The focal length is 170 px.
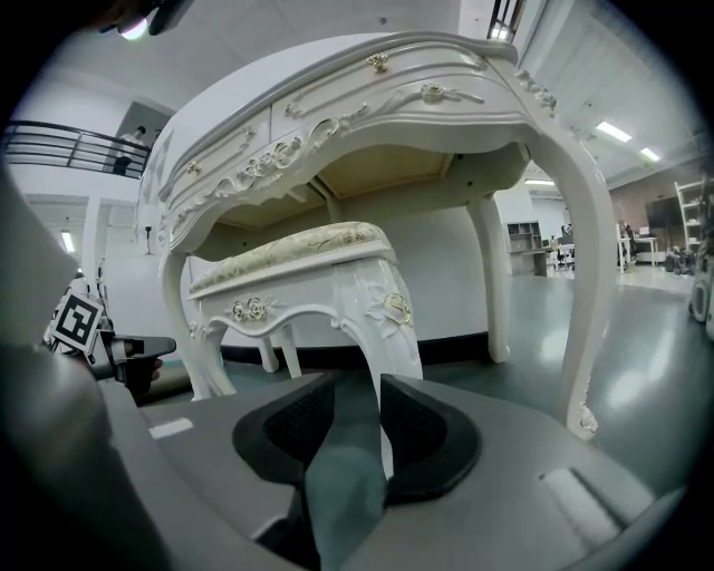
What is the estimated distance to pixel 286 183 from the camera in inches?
8.18

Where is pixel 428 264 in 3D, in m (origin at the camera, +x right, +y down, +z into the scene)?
(0.238, -0.086, 0.531)

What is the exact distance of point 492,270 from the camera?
414 mm

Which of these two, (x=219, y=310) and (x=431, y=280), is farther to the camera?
(x=431, y=280)

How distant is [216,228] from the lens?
1.580 feet

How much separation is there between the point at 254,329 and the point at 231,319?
1.90 inches

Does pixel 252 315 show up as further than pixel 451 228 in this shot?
No

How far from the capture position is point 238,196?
222 mm

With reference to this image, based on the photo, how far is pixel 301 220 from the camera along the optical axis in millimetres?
528

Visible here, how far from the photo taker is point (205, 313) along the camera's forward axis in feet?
0.732

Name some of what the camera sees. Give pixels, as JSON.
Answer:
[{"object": "stool", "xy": [300, 279]}]

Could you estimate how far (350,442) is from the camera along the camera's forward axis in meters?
0.319

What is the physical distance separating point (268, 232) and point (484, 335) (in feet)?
2.848

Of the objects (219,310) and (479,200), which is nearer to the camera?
(219,310)

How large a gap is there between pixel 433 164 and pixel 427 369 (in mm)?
632

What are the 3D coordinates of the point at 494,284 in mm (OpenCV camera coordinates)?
(403, -17, 414)

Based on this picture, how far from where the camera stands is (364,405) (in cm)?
44.0

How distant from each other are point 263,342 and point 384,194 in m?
0.720
